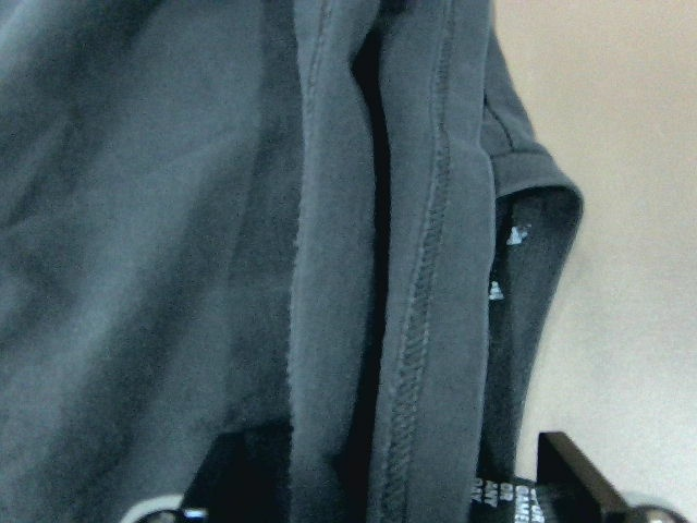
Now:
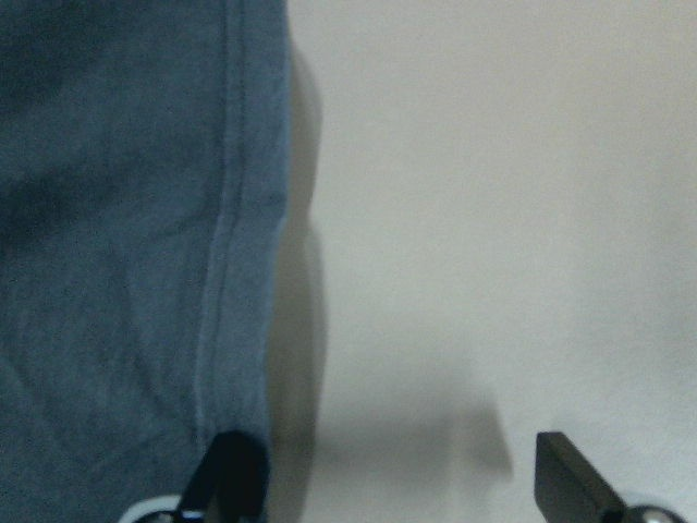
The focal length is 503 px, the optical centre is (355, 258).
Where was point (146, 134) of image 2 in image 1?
out of view
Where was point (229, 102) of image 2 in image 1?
out of view
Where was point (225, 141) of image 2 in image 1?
out of view
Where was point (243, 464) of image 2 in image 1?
on the gripper
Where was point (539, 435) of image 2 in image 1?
on the gripper
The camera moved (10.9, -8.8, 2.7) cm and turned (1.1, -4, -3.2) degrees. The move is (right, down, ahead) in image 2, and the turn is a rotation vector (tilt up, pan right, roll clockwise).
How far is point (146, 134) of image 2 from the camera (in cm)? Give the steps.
In image 1: out of view, so can't triangulate
Depth by eye ≈ 17.1 cm
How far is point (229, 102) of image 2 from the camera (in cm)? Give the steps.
In image 1: out of view, so can't triangulate
Depth by eye ≈ 17.3 cm
